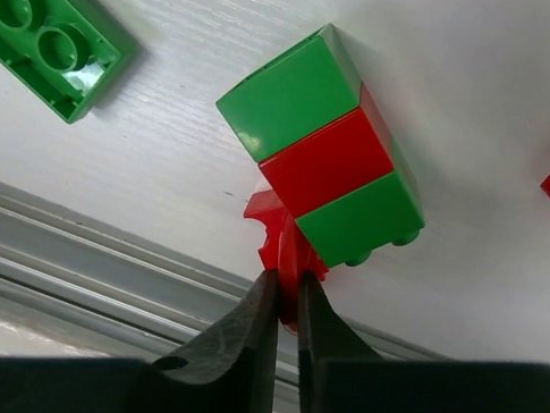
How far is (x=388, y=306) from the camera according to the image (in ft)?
0.56

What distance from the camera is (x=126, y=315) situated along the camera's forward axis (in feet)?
0.69

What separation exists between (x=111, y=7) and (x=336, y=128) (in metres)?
0.08

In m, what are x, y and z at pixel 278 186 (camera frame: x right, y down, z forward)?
(0.001, -0.005, 0.122)

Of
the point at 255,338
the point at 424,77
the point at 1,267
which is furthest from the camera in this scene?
the point at 1,267

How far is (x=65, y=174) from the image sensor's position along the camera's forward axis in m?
0.17

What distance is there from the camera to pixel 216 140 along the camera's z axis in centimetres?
15.4

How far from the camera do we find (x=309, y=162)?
118mm

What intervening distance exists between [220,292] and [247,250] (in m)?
0.03

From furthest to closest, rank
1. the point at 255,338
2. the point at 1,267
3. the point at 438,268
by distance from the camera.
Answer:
the point at 1,267 → the point at 438,268 → the point at 255,338

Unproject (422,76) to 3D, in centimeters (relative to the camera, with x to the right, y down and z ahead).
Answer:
(4.4, -3.9, 13.2)

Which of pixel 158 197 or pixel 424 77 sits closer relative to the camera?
pixel 424 77

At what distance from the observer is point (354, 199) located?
119 mm

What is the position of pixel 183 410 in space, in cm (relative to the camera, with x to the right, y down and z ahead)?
(-1.0, 2.2, 4.7)

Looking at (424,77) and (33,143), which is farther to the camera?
(33,143)

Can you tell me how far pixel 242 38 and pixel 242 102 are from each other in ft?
0.11

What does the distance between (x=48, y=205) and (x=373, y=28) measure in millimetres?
142

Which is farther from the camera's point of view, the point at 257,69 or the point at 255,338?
the point at 257,69

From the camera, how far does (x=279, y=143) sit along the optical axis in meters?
0.12

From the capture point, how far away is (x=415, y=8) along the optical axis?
124mm

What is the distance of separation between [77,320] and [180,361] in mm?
162

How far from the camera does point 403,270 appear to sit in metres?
0.16

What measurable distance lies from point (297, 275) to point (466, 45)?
0.273 feet
